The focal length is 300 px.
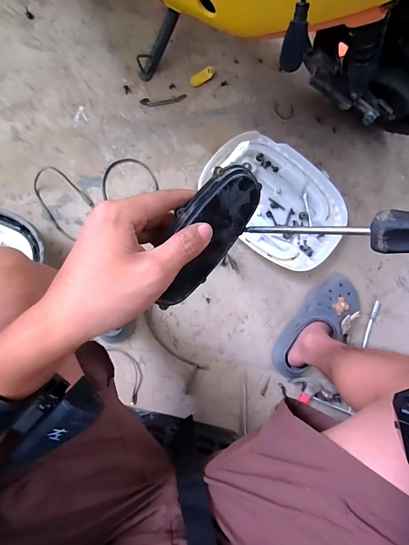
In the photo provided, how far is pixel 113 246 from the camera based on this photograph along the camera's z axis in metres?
0.184

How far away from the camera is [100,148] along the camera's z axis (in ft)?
2.384

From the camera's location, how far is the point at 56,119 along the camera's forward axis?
71.9cm

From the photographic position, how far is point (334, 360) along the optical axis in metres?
0.484

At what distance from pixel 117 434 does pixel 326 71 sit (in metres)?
0.737

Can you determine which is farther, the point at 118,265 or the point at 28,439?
the point at 28,439

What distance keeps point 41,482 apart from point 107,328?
18.3 centimetres

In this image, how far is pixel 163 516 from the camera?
334mm

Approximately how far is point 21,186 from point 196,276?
639 mm

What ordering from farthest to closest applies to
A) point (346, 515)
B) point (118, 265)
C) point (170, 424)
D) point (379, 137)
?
1. point (379, 137)
2. point (170, 424)
3. point (346, 515)
4. point (118, 265)

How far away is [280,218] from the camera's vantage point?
0.748 meters

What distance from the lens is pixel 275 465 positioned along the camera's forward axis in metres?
0.347

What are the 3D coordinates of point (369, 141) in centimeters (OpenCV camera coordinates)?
(45.4, -35.9, 82.4)

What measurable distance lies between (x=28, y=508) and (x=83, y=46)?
0.939m

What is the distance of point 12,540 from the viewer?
0.875ft

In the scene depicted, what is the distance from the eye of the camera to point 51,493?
0.894ft

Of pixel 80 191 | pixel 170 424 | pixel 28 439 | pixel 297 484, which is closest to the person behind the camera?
pixel 28 439

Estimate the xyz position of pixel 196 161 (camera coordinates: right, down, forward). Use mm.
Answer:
(-20, -277, 750)

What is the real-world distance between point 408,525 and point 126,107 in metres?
0.885

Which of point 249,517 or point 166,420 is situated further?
point 166,420

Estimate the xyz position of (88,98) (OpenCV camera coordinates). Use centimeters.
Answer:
(-28.4, -42.6, 73.5)

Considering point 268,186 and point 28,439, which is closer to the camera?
point 28,439

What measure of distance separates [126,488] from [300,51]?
566mm
